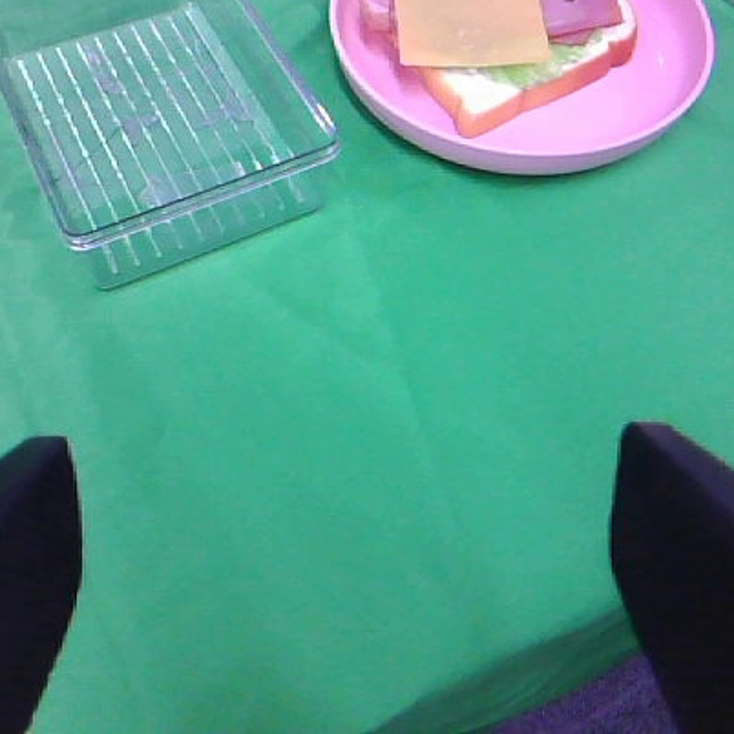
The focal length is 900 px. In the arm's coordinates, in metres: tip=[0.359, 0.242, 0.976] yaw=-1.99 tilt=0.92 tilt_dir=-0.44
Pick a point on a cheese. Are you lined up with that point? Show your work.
Cheese: pixel (468, 4)
Going straight down, the gripper lands at: (306, 704)
Offset right in the picture ≈ 0.082 m
Offset up in the picture ≈ 0.345 m
Picture right, in the arm's axes = (cos(yaw), sin(yaw)) = (cos(-1.99), sin(-1.99)) = (-0.407, -0.913)
Picture up, in the arm's axes = (-sin(yaw), cos(yaw)) = (0.913, -0.407)
Move = offset right × picture right + offset up × picture up = 0.082 × (-0.407, -0.913) + 0.345 × (0.913, -0.407) = (0.282, -0.215) m
New position = tip + move = (0.359, 0.242) + (0.282, -0.215) = (0.641, 0.027) m
Length of the move = √(0.282² + (-0.215)²) = 0.355 m
Lined up (within 0.02 m)? 0.355 ≥ 0.02, so no
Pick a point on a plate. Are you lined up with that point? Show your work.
Plate: pixel (607, 121)
Going straight down, the gripper lands at: (306, 704)
Offset right in the picture ≈ 0.158 m
Offset up in the picture ≈ 0.287 m
Picture right, in the arm's axes = (cos(yaw), sin(yaw)) = (cos(-1.99), sin(-1.99)) = (-0.407, -0.913)
Picture up, in the arm's axes = (-sin(yaw), cos(yaw)) = (0.913, -0.407)
Move = offset right × picture right + offset up × picture up = 0.158 × (-0.407, -0.913) + 0.287 × (0.913, -0.407) = (0.198, -0.261) m
New position = tip + move = (0.359, 0.242) + (0.198, -0.261) = (0.557, -0.019) m
Length of the move = √(0.198² + (-0.261)²) = 0.328 m
Lined up (within 0.02 m)? 0.328 ≥ 0.02, so no
